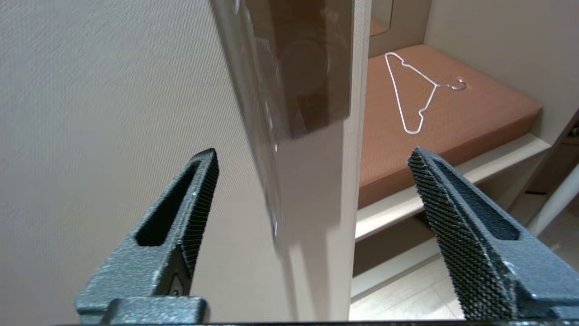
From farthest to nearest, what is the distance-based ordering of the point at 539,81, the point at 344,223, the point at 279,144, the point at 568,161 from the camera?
the point at 568,161
the point at 539,81
the point at 344,223
the point at 279,144

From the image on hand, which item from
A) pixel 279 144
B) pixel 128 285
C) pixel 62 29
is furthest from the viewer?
pixel 279 144

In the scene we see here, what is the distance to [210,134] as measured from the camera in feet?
0.647

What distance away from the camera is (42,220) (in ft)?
0.601

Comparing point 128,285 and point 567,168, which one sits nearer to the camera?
point 128,285

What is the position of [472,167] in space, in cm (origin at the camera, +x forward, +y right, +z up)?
(70.9, 44.7, 0.3)

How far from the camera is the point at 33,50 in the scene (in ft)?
0.433

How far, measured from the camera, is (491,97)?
29.16 inches

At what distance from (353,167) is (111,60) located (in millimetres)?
219

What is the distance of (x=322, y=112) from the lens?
20.3cm

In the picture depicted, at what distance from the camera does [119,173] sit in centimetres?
18.7

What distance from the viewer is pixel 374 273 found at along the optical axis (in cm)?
92.3

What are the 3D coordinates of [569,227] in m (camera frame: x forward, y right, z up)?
(1.001, 0.968, -0.203)

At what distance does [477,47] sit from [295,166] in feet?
2.721

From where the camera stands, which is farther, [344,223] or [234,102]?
[344,223]

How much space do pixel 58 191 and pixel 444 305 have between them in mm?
1035

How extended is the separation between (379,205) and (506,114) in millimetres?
384

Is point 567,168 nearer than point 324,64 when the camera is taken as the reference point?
No

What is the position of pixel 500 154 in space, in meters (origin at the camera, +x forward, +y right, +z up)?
(0.726, 0.529, 0.035)

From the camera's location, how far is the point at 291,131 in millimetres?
201

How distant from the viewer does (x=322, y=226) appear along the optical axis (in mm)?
336

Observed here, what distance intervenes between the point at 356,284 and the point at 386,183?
1.411 ft

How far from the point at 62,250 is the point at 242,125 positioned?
0.496ft
